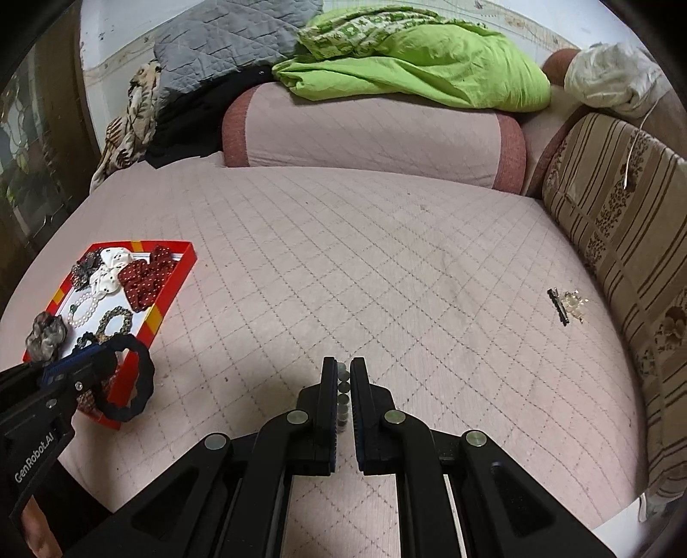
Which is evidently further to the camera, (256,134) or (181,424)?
(256,134)

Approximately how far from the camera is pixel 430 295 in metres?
0.31

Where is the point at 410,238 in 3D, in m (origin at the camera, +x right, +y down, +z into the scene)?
(0.105, -0.086, 0.376)

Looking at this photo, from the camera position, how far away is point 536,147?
45.5cm

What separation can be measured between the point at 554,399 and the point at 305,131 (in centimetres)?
67.0

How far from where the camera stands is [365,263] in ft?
1.12

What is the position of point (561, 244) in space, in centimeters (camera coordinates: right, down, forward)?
(46.0, -10.7, 39.6)

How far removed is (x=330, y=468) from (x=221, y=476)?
2.9 centimetres

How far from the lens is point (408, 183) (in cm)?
49.9

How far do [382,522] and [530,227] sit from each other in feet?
1.80

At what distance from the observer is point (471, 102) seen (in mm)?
431

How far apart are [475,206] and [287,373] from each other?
18.07 inches

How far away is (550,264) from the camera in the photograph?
0.35 m

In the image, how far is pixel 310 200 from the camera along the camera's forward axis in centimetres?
43.9

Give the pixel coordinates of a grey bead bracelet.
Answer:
(342, 386)

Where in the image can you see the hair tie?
(138, 386)

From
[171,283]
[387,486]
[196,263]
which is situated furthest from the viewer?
[196,263]

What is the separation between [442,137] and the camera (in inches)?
19.28
